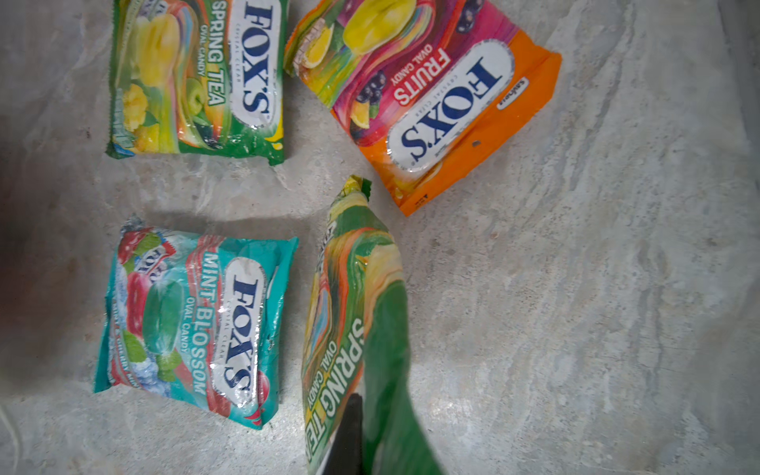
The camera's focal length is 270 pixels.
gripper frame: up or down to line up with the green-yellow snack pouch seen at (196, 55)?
up
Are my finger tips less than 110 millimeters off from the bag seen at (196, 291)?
no
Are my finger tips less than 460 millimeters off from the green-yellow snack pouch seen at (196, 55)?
yes
